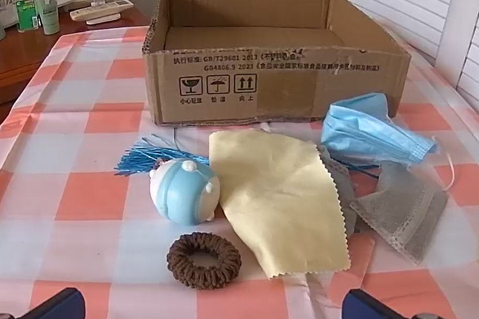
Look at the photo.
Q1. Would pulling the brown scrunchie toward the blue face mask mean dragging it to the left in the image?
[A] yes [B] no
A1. [B] no

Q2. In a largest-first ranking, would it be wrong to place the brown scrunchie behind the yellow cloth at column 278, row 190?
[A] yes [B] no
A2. [B] no

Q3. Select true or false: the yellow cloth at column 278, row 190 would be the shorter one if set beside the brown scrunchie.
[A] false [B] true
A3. [A] false

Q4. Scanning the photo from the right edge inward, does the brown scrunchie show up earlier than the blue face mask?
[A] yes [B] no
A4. [B] no

